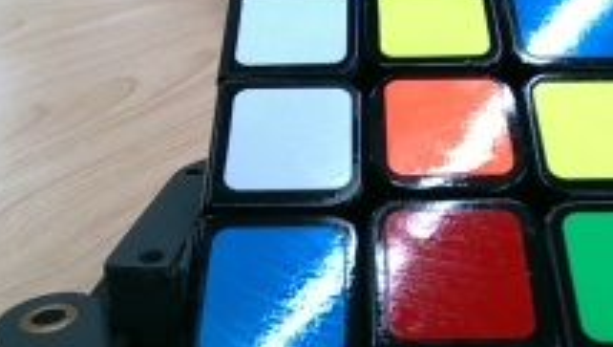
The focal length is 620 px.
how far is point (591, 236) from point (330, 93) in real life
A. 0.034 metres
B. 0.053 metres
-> A
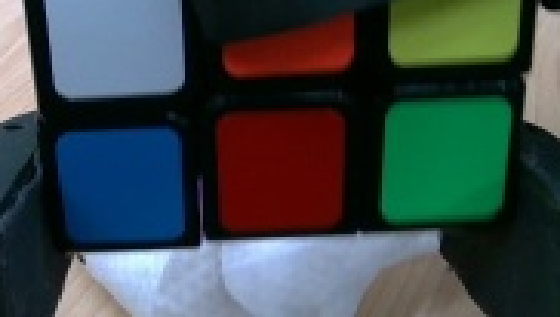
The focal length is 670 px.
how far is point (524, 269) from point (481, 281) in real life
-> 0.012 metres.
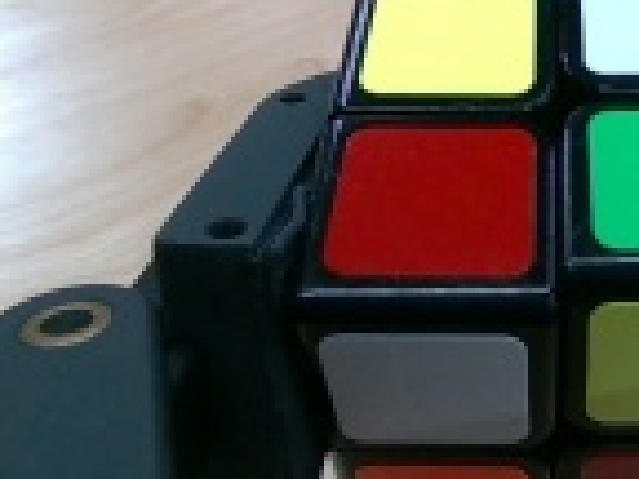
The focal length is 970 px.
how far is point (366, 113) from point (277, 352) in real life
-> 0.021 metres.
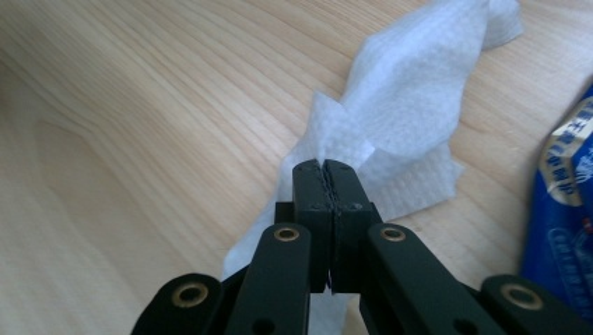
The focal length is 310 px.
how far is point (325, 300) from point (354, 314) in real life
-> 0.009 metres.
